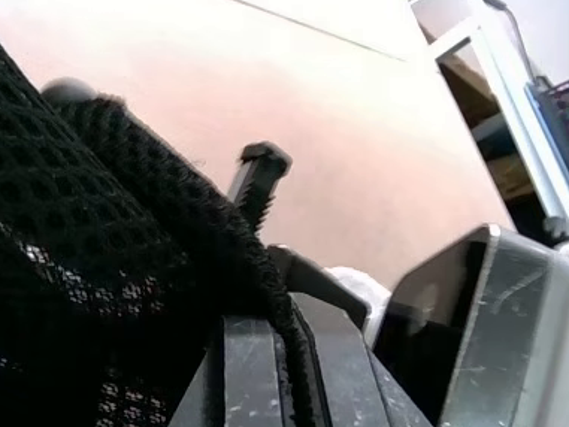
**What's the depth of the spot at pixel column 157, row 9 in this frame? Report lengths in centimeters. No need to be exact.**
The camera is 28 centimeters from the spot at pixel column 157, row 9.

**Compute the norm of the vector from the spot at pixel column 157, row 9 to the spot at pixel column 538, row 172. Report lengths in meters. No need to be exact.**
It's about 1.00 meters.

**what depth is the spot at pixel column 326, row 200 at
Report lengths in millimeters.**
The camera is 340 millimeters from the spot at pixel column 326, row 200.

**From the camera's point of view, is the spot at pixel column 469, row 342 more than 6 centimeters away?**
Yep

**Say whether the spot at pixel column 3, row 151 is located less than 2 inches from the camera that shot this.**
Nope

